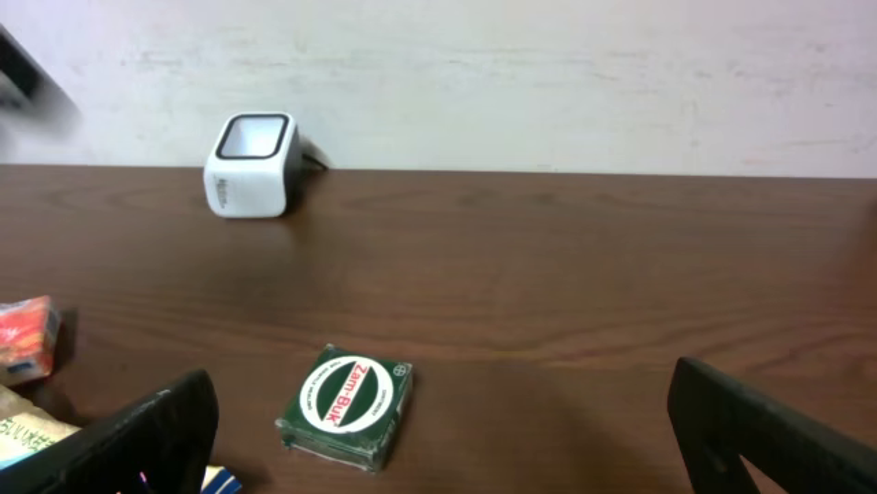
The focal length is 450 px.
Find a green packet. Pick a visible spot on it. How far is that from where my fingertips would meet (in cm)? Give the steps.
Where the fingertips would meet: at (433, 408), depth: about 9.5 cm
Green packet: at (339, 420), depth: about 25.1 cm
Forward = object depth - fingertip depth = 25.1 - 9.5 = 15.6 cm
Right of the fingertips: about -5.4 cm
Down from the fingertips: about 6.4 cm
Straight-line distance = sqrt(forward^2 + right^2 + down^2) = sqrt(15.6^2 + (-5.4)^2 + 6.4^2) = 17.7 cm
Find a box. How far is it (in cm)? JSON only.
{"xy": [29, 317], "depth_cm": 32.2}
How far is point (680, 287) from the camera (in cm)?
38.6
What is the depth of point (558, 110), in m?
0.55
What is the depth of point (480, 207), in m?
0.51
